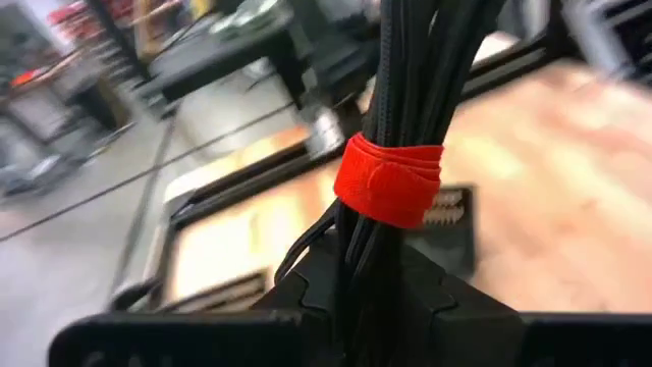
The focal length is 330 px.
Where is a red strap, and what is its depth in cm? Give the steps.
Location: (392, 180)
Edges: (337, 173), (439, 189)
Size in the image = √((439 − 337)² + (189 − 173)²) = 103 px
True size ≈ 2.5 cm
Depth = focal length × true size ÷ size in the image = 330 × 2.5 ÷ 103 = 8.0 cm
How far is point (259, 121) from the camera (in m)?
2.84
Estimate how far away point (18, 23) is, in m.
3.40
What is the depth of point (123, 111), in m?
3.93
